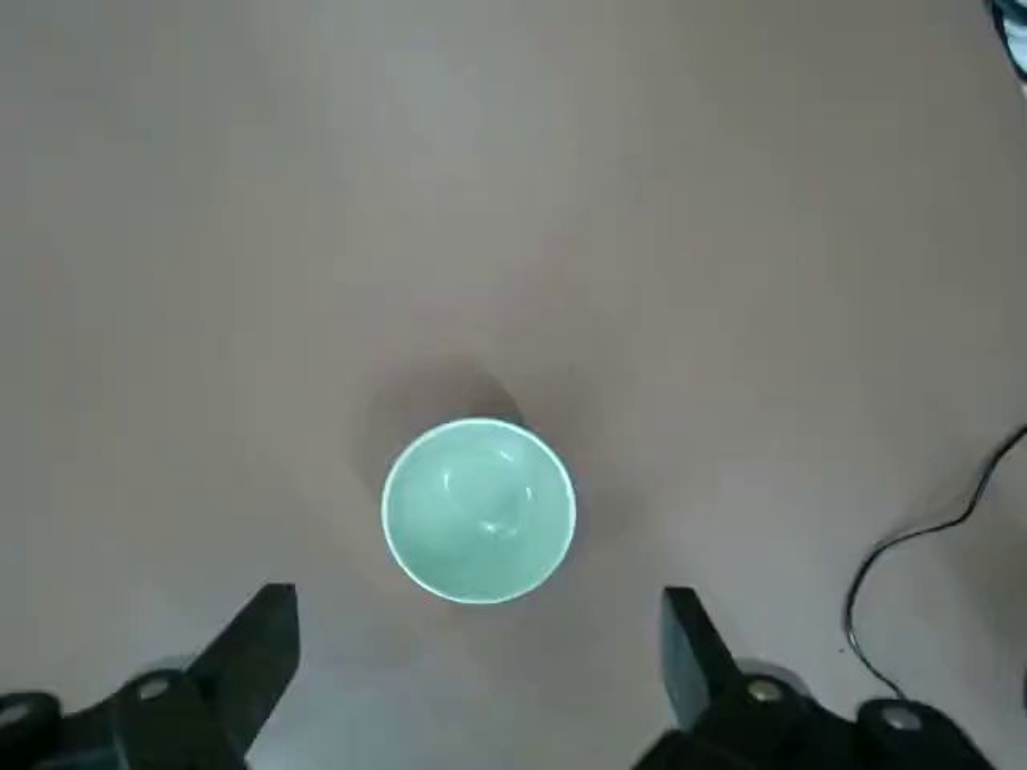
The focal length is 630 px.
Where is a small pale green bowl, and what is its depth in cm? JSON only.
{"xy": [478, 496], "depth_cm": 42.6}
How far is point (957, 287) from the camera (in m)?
0.426
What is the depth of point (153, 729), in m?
0.084
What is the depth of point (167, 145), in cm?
39.8
